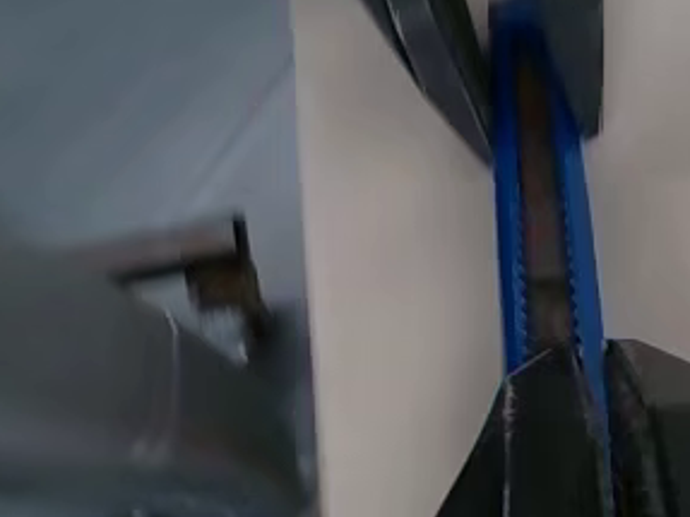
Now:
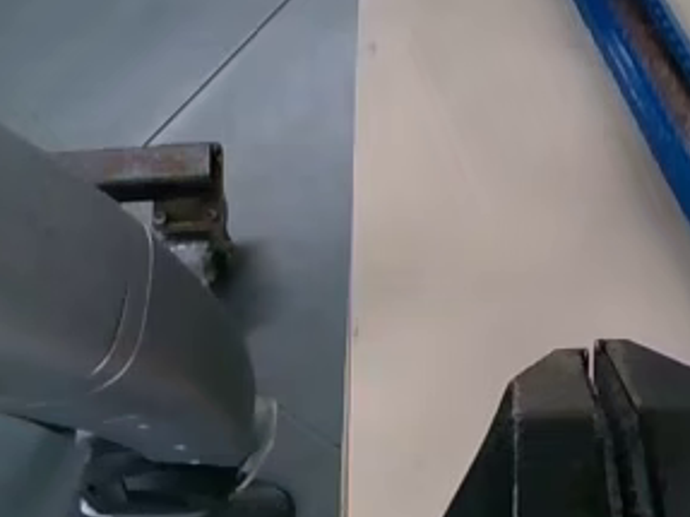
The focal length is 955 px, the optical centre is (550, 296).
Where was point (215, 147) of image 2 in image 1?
[237, 217]
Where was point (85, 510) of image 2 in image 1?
out of view
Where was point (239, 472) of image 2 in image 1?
out of view
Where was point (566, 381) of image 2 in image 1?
on the gripper
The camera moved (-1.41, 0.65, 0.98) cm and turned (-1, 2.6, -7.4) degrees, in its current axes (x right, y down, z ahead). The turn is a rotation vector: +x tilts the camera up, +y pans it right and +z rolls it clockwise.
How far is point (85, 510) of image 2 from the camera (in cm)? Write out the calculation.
Same point in image 1: out of view, so can't triangulate
Depth by eye ≈ 78.9 cm
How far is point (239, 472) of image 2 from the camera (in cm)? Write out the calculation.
Same point in image 1: out of view, so can't triangulate
Depth by eye ≈ 71.0 cm
